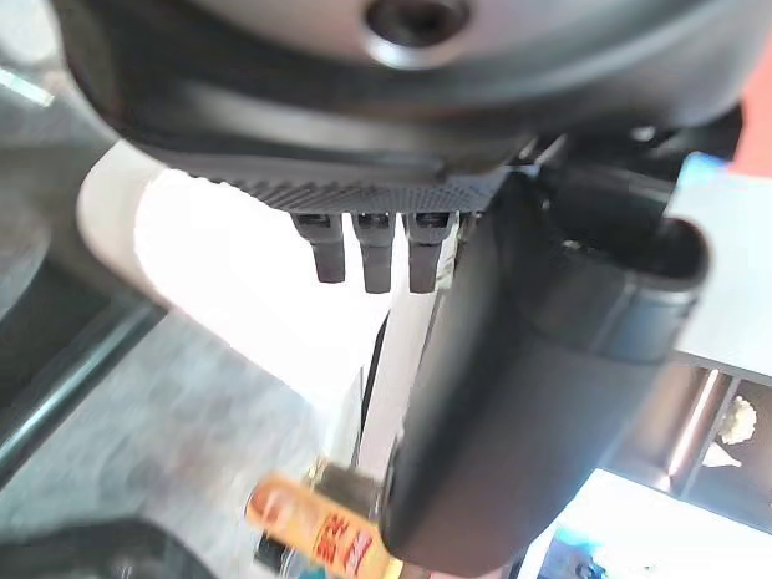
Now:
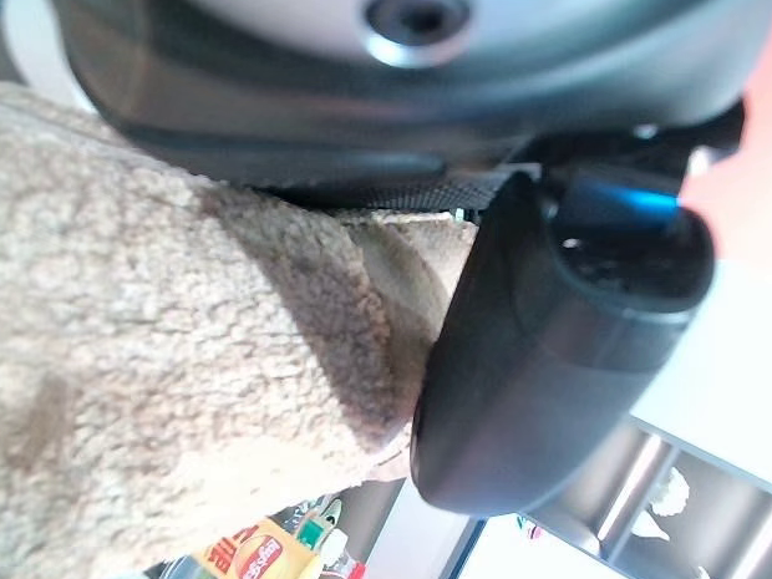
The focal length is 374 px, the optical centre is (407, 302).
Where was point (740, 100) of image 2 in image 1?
on the gripper
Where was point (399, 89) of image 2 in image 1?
on the gripper
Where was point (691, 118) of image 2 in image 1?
on the gripper
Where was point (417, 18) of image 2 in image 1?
on the gripper
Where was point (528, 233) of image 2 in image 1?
on the gripper
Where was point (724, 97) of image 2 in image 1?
on the gripper
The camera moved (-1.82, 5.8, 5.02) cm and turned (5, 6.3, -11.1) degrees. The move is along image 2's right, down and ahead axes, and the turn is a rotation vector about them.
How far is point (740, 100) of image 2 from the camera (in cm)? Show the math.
Same point in image 1: it moves with the camera, so can't triangulate
Depth by eye ~ 5.1 cm
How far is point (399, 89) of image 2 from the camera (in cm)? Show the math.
Same point in image 1: it moves with the camera, so can't triangulate
Depth by eye ~ 4.7 cm
